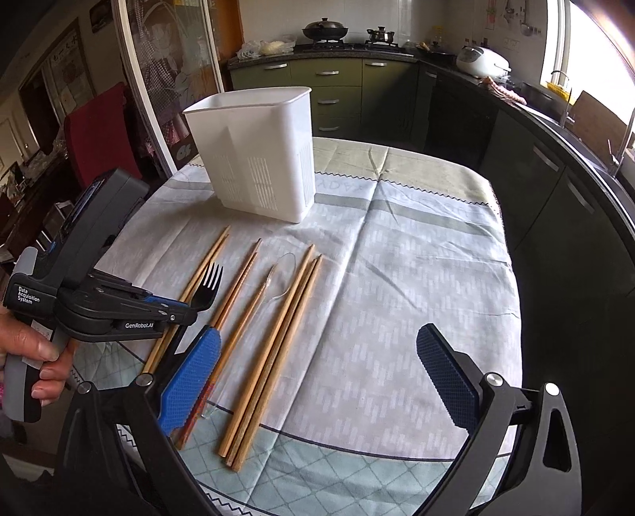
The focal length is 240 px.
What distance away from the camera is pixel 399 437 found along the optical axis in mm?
158

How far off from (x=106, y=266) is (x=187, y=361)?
1.175ft

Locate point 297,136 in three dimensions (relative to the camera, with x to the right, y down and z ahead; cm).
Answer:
(-1.7, -12.1, 21.3)

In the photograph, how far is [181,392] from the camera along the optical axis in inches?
2.74

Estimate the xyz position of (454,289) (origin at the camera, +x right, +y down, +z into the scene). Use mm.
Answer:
(152, 30, 236)

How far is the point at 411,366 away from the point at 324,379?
3.11 inches

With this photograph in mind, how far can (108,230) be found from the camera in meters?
0.104

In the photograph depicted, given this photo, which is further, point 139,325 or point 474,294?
point 474,294

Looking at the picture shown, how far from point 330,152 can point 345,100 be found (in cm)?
136.9

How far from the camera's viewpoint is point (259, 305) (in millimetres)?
241

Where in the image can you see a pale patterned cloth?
(397, 278)

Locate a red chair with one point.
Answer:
[99,131]

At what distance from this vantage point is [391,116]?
4.907 feet

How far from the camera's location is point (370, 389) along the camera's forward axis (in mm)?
187

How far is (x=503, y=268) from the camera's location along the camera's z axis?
0.241 metres

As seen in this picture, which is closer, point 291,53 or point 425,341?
point 425,341

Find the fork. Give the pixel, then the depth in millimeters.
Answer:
[208,284], 244 millimeters

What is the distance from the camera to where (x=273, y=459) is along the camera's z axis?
153mm

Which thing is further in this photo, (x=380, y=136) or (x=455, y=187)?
(x=380, y=136)

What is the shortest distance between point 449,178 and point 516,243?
2.036 feet
